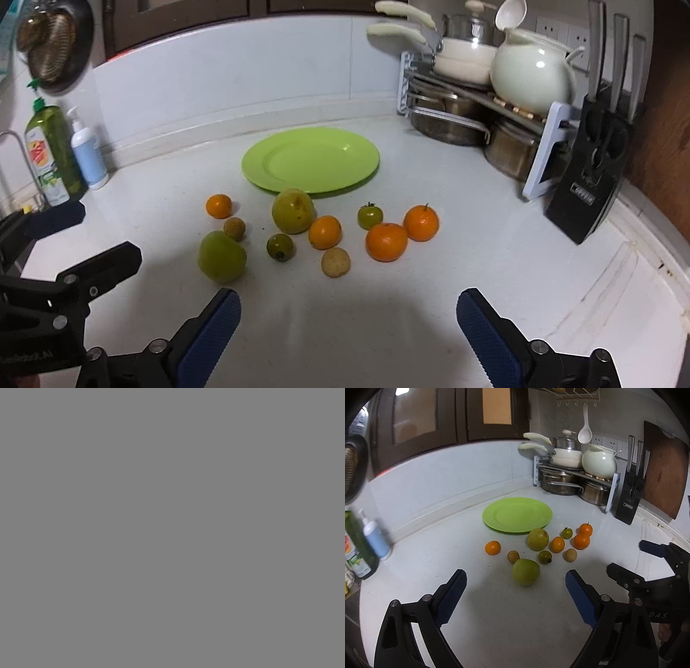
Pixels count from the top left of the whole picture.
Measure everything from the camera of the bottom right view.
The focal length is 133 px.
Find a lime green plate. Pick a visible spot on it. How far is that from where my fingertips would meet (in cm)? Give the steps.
Where the fingertips would meet: at (515, 568), depth ≈ 13.1 cm
Lime green plate: at (517, 514), depth ≈ 43.1 cm
Ahead = object depth − fingertip depth = 43.1 − 13.1 = 30.0 cm
Right of the fingertips ≈ 0.5 cm
Down from the fingertips ≈ -10.0 cm
Distance = √(ahead² + right² + down²) = √(30.0² + 0.5² + (-10.0)²) = 31.6 cm
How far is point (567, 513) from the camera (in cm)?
44.3
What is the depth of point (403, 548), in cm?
31.1
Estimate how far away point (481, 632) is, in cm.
16.1
